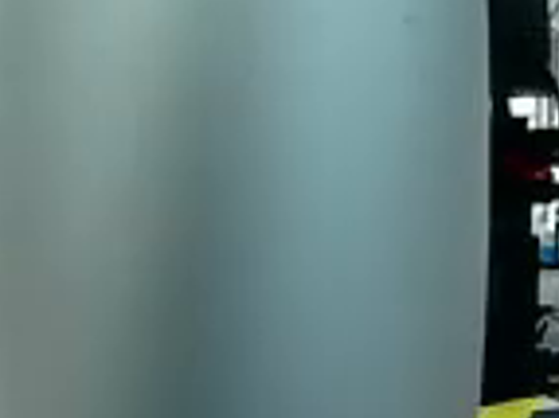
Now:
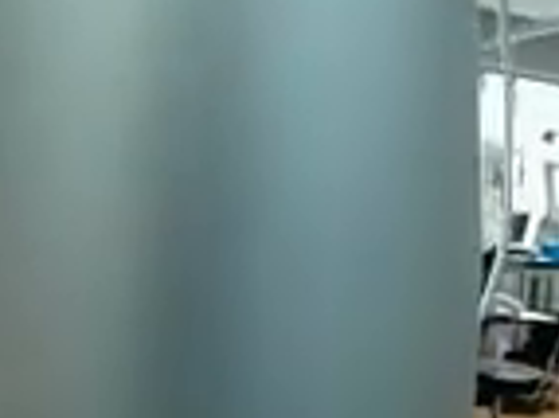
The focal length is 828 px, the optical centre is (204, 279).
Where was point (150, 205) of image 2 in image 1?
moved
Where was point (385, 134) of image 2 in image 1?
moved
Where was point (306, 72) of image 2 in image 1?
moved
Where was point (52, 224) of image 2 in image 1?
moved
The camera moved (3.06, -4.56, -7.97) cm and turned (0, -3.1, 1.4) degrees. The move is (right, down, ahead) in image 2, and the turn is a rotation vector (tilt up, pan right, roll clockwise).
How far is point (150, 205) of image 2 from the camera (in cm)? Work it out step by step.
In image 1: it moved, so can't triangulate
Depth by eye: about 6.7 cm
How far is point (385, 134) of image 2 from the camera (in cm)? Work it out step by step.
In image 1: it moved, so can't triangulate
Depth by eye: about 7.0 cm
